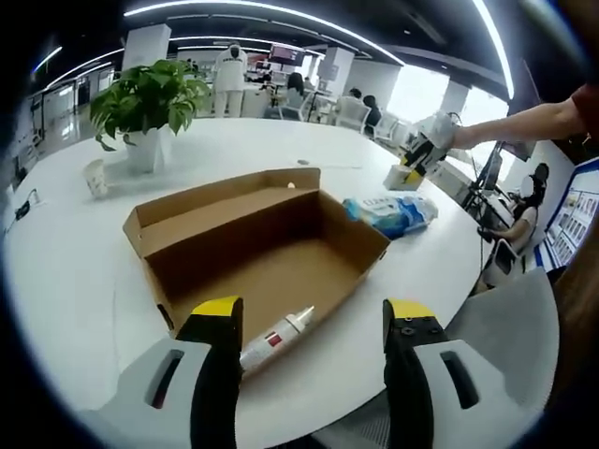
Locate the open cardboard shoe box with one point.

261,249

What is the distance between the camera and the blue-and-white tissue pack, in meters? Round it.

0.39 metres

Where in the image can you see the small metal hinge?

not in frame

I want to know how far the white tube is from the camera. Report lengths in meters. Round it.

0.19 metres

Which is nearest the camera out of point 263,218 and point 321,107?

point 263,218

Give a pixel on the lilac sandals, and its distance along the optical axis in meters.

no lilac sandals visible

